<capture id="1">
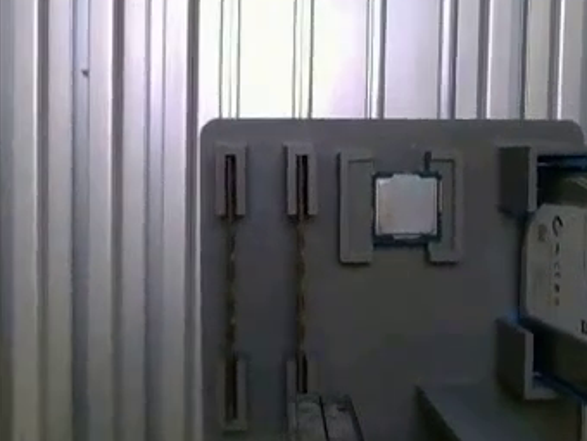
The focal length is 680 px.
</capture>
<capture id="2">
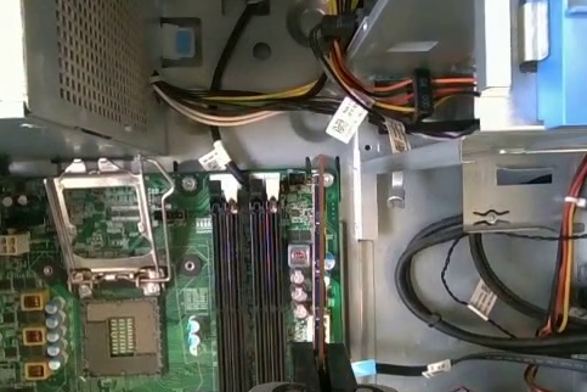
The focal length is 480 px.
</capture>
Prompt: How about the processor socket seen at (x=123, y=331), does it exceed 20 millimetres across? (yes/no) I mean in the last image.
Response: yes

